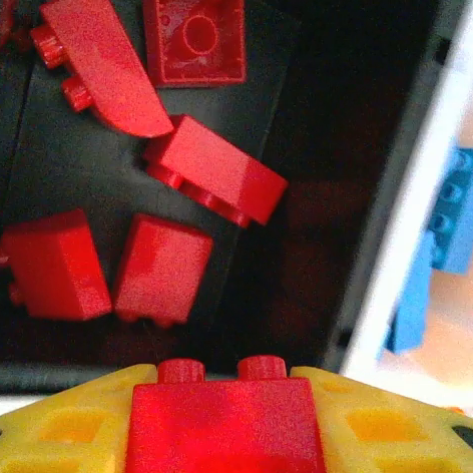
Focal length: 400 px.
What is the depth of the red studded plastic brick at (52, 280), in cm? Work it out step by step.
Physical size ≈ 3.6 cm
Endpoints: (35, 221), (64, 319)
Size in pixels = √((64 - 35)² + (319 - 221)²) = 102 px
Distance = focal length × physical size / size in pixels = 400 × 3.6 / 102 = 14.1 cm
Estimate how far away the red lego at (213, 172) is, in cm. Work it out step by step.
Physical size ≈ 2.5 cm
Endpoints: (197, 201), (230, 143)
Size in pixels = √((230 - 197)² + (201 - 143)²) = 67 px
Distance = focal length × physical size / size in pixels = 400 × 2.5 / 67 = 14.9 cm
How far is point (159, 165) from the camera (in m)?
0.135
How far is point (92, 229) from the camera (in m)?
0.160
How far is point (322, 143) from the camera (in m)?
0.143
